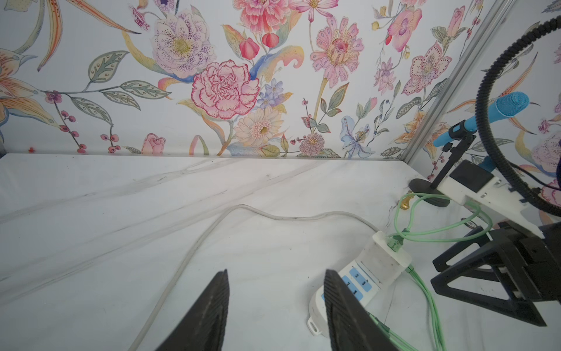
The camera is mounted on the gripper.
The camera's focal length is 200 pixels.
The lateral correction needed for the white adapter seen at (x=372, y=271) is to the right.
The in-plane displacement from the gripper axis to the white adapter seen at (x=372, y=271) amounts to 145 millimetres to the right and 174 millimetres down.
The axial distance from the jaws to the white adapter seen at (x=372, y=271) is 140 millimetres.
